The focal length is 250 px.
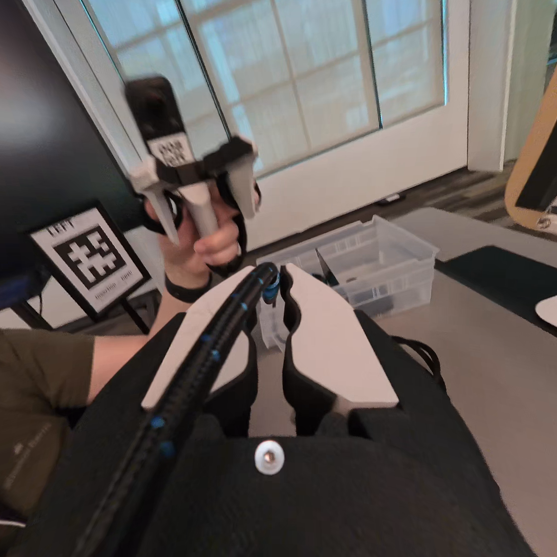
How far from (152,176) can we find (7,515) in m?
0.415

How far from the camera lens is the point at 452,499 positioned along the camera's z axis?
0.045 metres

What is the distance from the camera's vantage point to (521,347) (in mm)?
315

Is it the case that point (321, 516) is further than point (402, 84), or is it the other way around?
point (402, 84)

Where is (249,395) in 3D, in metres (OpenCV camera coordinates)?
(-0.009, 0.036, 0.075)

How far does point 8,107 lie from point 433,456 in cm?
171.2

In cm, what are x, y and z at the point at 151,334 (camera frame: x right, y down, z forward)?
(-20.8, 9.1, 40.1)

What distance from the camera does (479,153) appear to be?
2.799 m

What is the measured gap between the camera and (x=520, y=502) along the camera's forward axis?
0.208 m

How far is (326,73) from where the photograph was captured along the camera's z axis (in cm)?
247.9

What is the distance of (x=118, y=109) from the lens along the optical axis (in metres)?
2.264

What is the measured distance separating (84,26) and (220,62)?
1074 mm

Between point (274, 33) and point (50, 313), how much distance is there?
133.49 inches

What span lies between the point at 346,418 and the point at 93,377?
45.4cm

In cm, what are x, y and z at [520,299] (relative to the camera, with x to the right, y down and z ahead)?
(35.1, 3.1, 37.4)

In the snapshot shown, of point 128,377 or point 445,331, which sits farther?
point 445,331

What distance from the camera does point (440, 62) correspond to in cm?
258.2

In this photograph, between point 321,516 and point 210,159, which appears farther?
point 210,159

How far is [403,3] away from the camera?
7.713 feet

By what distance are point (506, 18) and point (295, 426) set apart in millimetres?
3489

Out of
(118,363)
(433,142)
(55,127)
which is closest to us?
(118,363)

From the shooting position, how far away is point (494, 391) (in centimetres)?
28.4

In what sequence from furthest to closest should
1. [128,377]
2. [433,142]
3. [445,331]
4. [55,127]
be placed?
[433,142] > [55,127] > [445,331] > [128,377]
